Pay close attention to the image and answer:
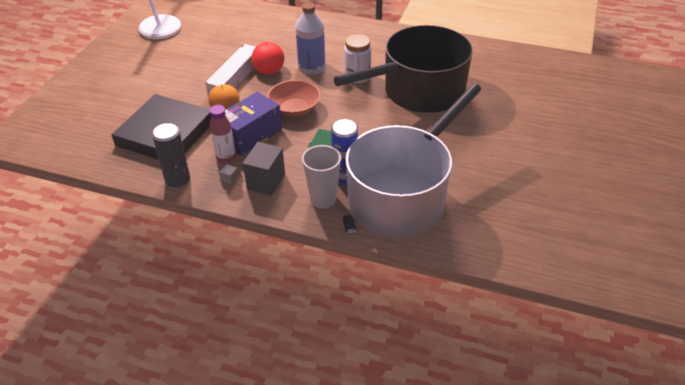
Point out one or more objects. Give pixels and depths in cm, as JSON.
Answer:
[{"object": "bottle", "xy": [222, 135], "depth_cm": 138.0}, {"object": "can", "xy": [171, 155], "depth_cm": 131.5}, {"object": "cup", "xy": [322, 179], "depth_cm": 126.4}, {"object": "pot", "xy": [401, 173], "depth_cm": 139.7}]

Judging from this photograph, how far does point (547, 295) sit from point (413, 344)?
701 mm

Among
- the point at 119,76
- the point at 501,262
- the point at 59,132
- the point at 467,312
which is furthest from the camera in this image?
the point at 467,312

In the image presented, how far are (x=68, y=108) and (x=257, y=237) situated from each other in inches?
28.73

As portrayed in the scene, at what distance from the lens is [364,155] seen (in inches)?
53.26

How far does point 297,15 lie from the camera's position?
187.5cm

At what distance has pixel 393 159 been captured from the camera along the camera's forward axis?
1.391 metres

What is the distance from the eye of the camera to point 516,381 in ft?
5.678

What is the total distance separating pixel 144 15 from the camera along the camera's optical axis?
1.886 metres

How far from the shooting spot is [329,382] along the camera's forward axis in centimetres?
173.6

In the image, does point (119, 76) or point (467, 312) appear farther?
point (467, 312)

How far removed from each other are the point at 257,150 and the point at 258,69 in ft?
1.210

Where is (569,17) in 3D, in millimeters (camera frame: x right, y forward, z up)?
(892, 2619, 687)

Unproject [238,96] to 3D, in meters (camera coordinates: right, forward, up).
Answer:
(-0.239, 1.539, 0.222)

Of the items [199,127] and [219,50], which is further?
[219,50]

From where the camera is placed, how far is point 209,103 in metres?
1.535

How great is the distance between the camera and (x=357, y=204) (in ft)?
4.161

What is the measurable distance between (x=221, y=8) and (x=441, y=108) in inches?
29.96
